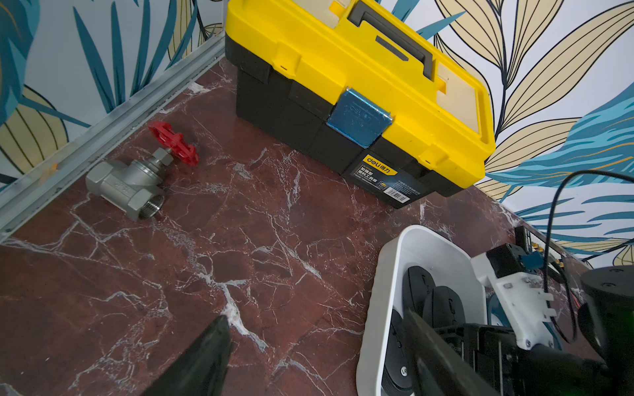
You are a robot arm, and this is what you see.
Q1. nearer the camera? point <414, 288> or the red handwheel seen at <174, 143>
A1. The red handwheel seen at <174, 143> is nearer the lens.

Q2. Given 10 cm, is point <527, 305> nearer the camera than that?
A2. No

Q3. is the camera less than 80 cm away from point <450, 52>
A3. Yes

Q4. what is distance of point <152, 313> to the camera
In cm, please.
A4. Maybe 23.5 cm.

Q5. Is it the case that point <86, 309> is closer to the camera than point <258, 195>?
A5. Yes

Q6. So how far away from us is point <454, 287> in this picture? In cm, please.
A6. Around 37.3 cm.

